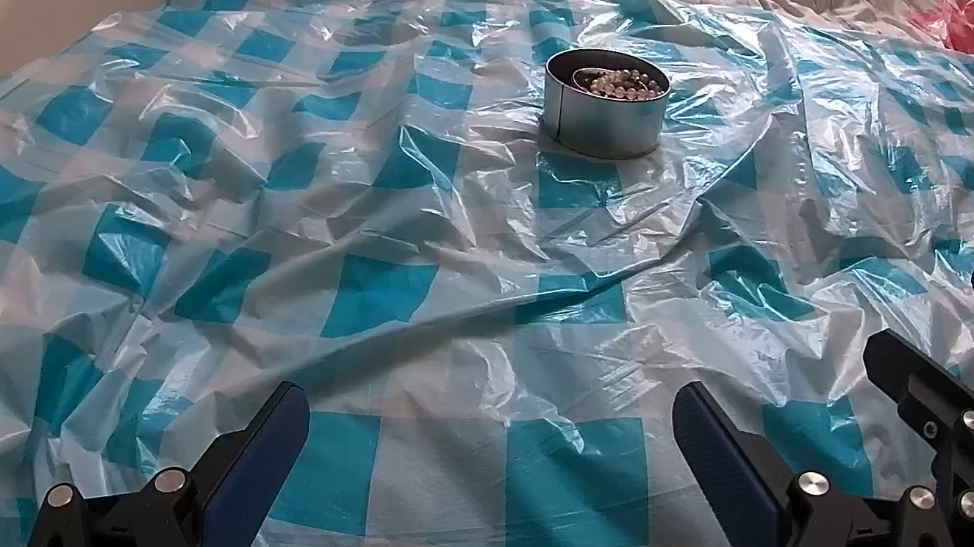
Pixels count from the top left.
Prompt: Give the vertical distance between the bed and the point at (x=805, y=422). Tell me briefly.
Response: Its height is 2.2 cm.

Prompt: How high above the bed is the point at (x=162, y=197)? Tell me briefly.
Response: It's 2.6 cm up.

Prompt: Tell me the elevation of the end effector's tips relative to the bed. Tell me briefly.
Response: The drop is 6.9 cm.

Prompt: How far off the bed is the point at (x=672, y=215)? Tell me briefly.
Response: It's 0.0 cm up.

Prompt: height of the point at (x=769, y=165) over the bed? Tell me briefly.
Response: It's 1.9 cm up.

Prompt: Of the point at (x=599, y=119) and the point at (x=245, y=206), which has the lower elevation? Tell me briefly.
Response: It's the point at (x=245, y=206).

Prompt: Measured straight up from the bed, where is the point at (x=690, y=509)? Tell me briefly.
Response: Its height is 1.6 cm.

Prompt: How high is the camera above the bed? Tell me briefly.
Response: It's 19.1 cm up.

